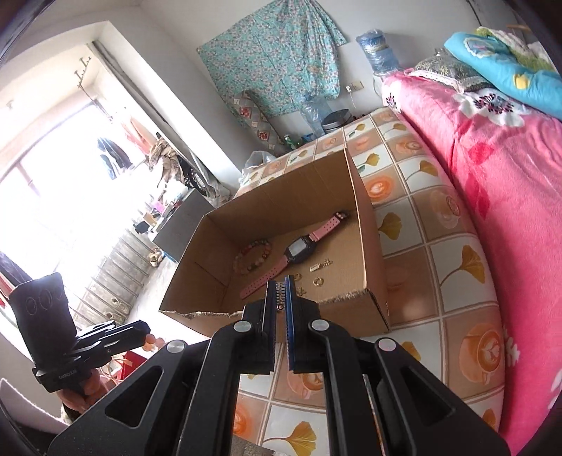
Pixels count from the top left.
Is the open cardboard box seen at 372,305 or is the pink watch seen at 299,250 the farther one from the camera?

The pink watch

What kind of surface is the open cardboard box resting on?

It is resting on a surface covered with patterned brown and cream tiles.

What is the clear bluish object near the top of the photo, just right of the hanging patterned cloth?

A large plastic water bottle

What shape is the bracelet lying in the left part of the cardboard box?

It is a rounded loop.

